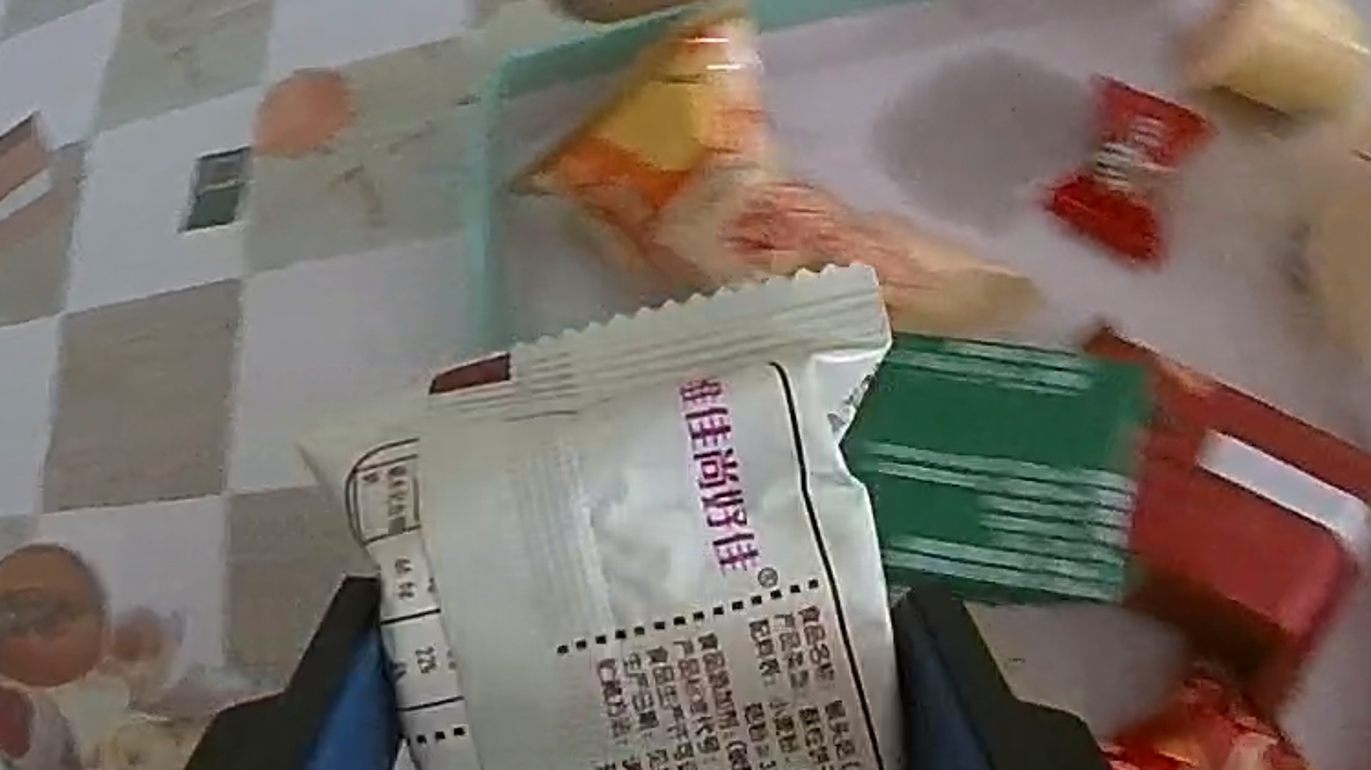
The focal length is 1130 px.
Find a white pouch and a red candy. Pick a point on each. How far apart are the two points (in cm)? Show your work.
White pouch: pixel (672, 650), depth: about 10.4 cm
Red candy: pixel (1124, 165), depth: about 22.6 cm
Offset in the image plane: about 12.0 cm
Depth offset = 22.6 - 10.4 = 12.2 cm
Straight-line distance = sqrt(offset in the image plane^2 + depth offset^2) = sqrt(12.0^2 + 12.2^2) = 17.1 cm
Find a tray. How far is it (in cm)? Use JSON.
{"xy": [1049, 88], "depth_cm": 25.2}
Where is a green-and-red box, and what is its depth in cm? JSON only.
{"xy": [1111, 500], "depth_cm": 17.0}
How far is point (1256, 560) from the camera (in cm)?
17.5
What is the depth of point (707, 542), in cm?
10.7
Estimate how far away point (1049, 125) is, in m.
0.25
